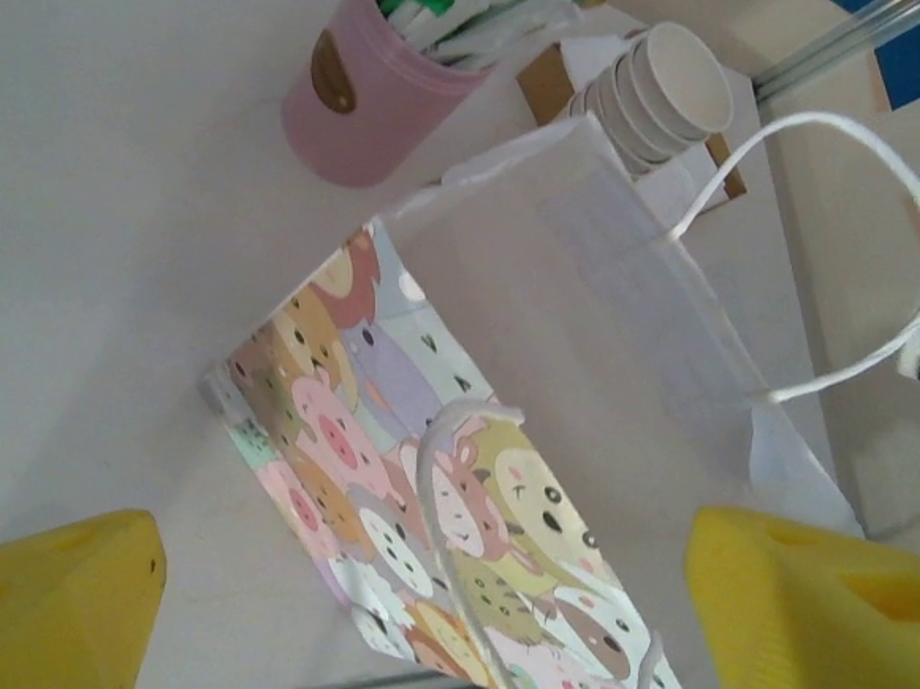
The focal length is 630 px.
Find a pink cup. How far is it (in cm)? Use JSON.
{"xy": [369, 98], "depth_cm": 40.2}
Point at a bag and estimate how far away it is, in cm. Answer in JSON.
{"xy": [369, 423], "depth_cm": 23.6}
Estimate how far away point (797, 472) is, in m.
0.244
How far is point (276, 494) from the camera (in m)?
0.390
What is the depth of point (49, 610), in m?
0.068
